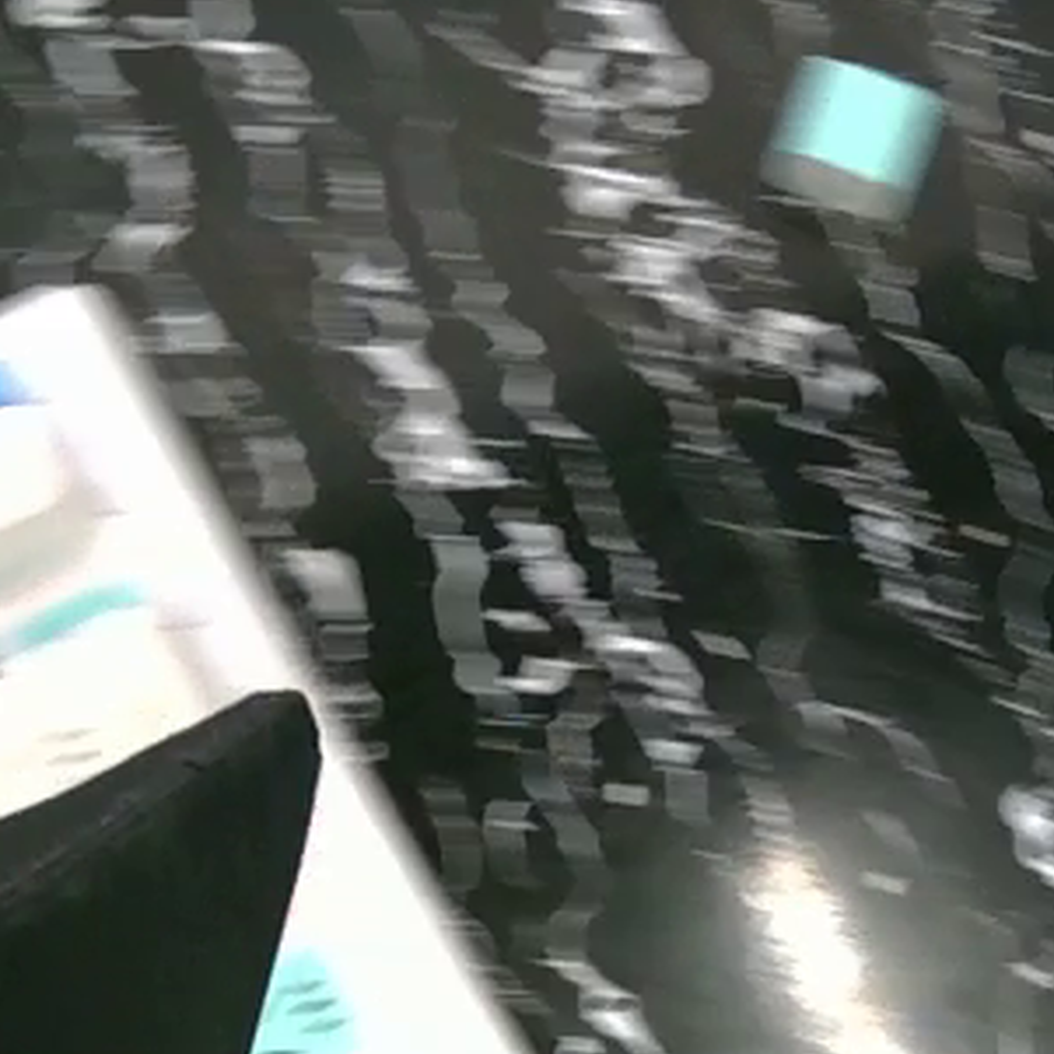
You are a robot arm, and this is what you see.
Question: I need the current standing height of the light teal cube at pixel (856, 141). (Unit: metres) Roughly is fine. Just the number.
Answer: 0.03

